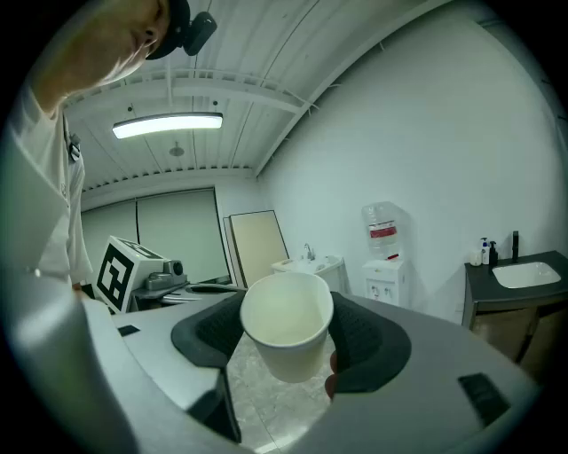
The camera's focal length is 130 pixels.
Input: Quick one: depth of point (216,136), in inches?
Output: 67.9in, roughly.
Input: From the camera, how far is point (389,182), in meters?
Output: I'd say 0.926m.
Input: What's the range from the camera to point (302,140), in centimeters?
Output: Somewhere near 170.4cm.
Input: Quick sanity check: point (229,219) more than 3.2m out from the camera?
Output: no
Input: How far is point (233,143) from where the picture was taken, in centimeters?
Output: Roughly 200.7cm from the viewpoint.
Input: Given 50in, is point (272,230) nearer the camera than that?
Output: no
